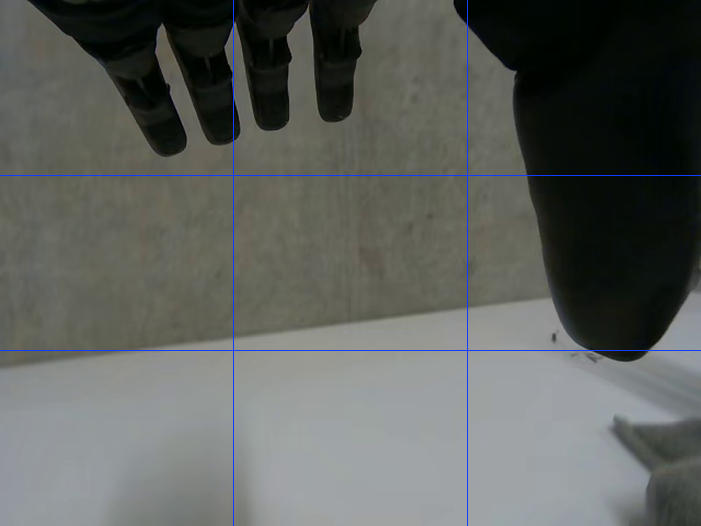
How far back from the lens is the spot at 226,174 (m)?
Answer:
0.618
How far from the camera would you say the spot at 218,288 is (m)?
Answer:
0.643
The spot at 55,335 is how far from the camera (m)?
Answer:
0.592
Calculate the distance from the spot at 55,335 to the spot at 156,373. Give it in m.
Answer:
0.177
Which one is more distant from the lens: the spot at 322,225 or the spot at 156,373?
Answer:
spot at 322,225
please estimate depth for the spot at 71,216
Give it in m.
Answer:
0.572
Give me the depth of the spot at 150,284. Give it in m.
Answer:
0.615
